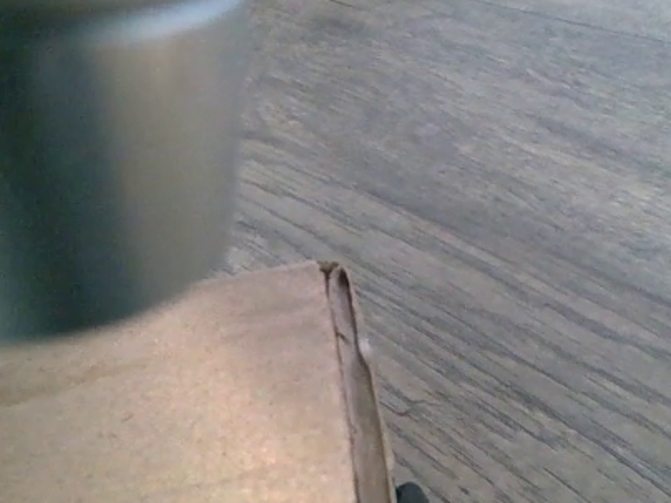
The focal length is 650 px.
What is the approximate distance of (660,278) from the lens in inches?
7.29

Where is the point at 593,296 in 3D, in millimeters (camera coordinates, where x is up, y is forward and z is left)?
(-13, 185, -75)

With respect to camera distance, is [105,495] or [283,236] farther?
[283,236]

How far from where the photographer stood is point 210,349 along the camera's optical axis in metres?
0.080

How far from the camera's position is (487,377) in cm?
17.3

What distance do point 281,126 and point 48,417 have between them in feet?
0.706

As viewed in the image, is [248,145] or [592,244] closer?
[592,244]

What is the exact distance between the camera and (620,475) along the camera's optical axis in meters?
0.148

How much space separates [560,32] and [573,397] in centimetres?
18.7

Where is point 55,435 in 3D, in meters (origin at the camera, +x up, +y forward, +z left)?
(-0.020, 0.071, 0.031)

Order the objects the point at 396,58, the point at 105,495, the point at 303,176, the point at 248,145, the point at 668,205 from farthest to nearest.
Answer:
the point at 396,58 → the point at 248,145 → the point at 303,176 → the point at 668,205 → the point at 105,495

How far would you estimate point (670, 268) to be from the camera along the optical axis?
0.613 feet

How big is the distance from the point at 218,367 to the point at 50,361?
2.1 cm

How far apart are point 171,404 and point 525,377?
12.0 centimetres

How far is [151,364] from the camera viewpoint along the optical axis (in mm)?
78

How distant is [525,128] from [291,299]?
0.183m

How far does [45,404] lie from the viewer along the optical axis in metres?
0.075

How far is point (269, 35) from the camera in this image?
0.337m

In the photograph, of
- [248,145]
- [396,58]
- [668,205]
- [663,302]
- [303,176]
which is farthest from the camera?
[396,58]

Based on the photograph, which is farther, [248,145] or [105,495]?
[248,145]

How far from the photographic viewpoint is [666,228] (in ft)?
0.649

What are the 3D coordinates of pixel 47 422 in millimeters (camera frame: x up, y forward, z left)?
(-19, 73, 33)

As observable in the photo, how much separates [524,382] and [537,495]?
31 mm
